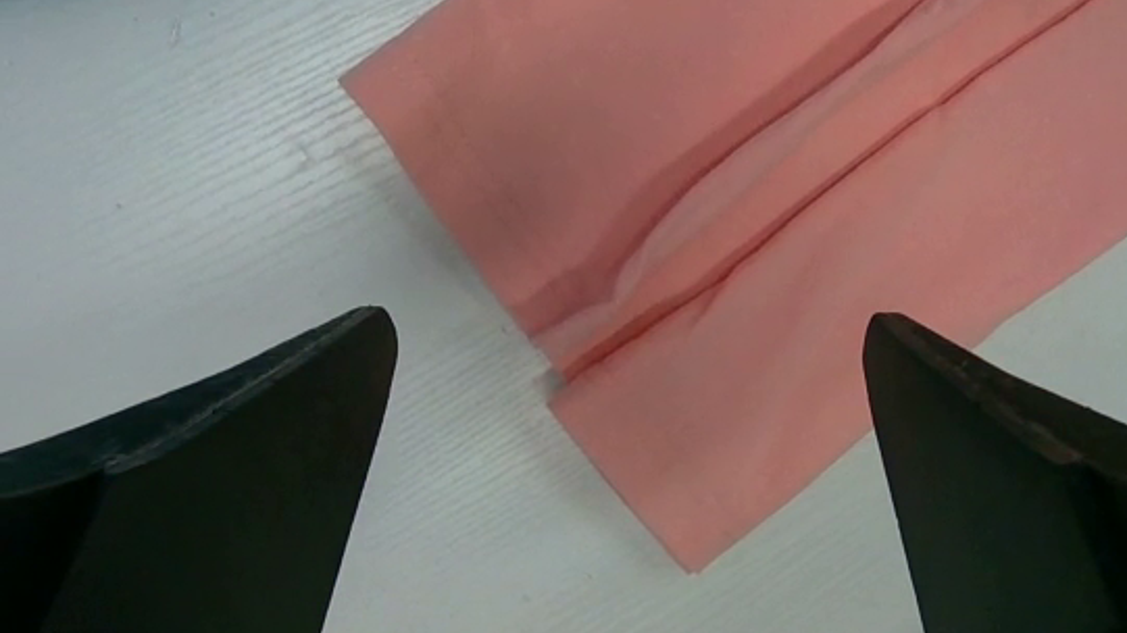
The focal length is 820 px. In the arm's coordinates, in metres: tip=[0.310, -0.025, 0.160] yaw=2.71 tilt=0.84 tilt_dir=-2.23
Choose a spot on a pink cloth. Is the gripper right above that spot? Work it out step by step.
Pink cloth: at (803, 88)
Spot straight below the gripper: (546, 257)
Offset right in the image ≈ 0.095 m
Offset up in the image ≈ 0.060 m
Image right, in the arm's axes = (cos(yaw), sin(yaw)) = (cos(2.71), sin(2.71)) = (-0.908, 0.418)
Image up, in the arm's axes = (-sin(yaw), cos(yaw)) = (-0.418, -0.908)
Move = offset right * image right + offset up * image up = 0.095 * (-0.908, 0.418) + 0.060 * (-0.418, -0.908) = (-0.111, -0.015) m
New position = tip + move = (0.310, -0.025) + (-0.111, -0.015) = (0.199, -0.040) m
Distance to move = sqrt((-0.111)^2 + (-0.015)^2) = 0.112 m
Lined up (within 0.02 m)? 0.112 >= 0.02, so no
